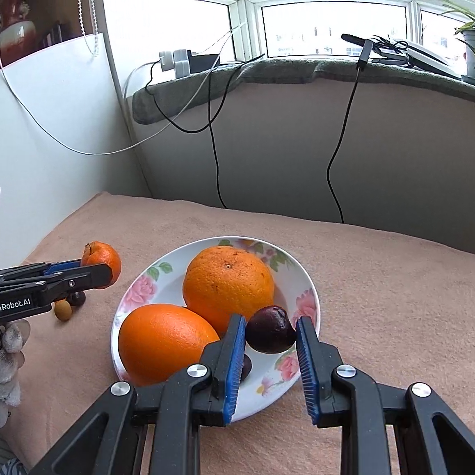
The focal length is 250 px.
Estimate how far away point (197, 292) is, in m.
0.18
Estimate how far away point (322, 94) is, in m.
0.31
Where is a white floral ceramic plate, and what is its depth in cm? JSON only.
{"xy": [271, 376], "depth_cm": 16.0}
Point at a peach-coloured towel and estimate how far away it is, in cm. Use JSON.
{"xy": [410, 310], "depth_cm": 20.3}
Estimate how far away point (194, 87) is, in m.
0.37
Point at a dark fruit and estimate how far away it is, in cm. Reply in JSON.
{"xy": [269, 332], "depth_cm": 11.5}
